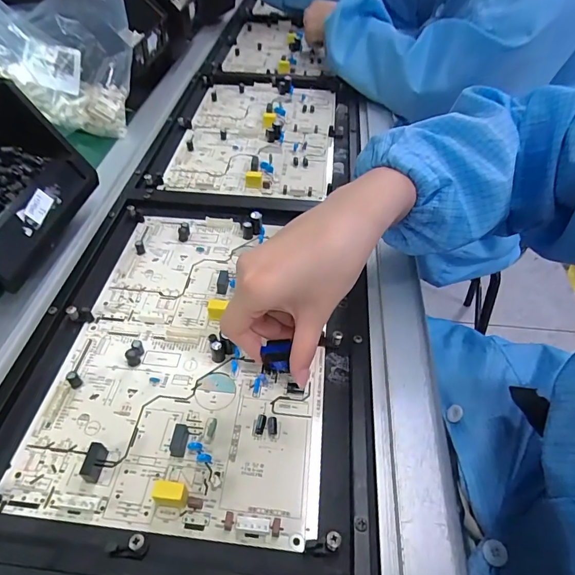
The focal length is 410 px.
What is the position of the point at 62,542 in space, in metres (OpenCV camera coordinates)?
(-0.129, 0.147, 0.231)

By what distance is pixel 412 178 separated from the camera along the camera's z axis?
28.7 centimetres

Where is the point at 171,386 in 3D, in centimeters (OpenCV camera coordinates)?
(-8.7, 7.4, 30.5)

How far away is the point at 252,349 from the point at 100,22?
0.456 meters

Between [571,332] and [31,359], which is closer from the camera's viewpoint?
[31,359]

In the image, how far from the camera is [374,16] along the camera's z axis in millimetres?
612

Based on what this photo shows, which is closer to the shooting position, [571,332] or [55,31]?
[55,31]

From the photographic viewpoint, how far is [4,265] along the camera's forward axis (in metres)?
0.307

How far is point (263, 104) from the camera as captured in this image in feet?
2.026

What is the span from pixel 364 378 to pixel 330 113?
0.436 metres

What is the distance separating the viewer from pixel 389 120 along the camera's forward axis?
609 mm

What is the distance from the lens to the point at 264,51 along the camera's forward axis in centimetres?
76.6

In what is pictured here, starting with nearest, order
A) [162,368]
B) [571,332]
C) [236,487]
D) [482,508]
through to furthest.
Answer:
[236,487], [162,368], [482,508], [571,332]

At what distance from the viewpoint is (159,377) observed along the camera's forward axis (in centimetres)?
30.9

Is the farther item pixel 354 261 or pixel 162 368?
pixel 162 368

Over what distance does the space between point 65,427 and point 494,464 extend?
1.312 ft

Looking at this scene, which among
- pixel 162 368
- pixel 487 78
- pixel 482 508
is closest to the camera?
pixel 162 368

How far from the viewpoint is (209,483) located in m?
0.259

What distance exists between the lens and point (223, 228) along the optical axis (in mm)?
423

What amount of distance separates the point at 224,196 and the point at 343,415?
0.282 meters

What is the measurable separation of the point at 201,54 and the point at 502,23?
484 mm

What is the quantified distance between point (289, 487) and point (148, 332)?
166mm

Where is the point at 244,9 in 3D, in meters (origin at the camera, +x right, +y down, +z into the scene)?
(-0.095, -0.605, 0.904)
